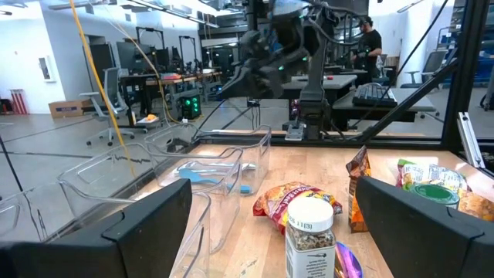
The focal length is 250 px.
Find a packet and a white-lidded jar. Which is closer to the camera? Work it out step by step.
Packet: at (273, 201), depth ≈ 41.0 cm
White-lidded jar: at (309, 239), depth ≈ 24.0 cm
Depths: 24.0 < 41.0
Closer: white-lidded jar
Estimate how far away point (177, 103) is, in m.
4.489
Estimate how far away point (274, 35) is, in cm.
49.3
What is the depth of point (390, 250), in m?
0.084
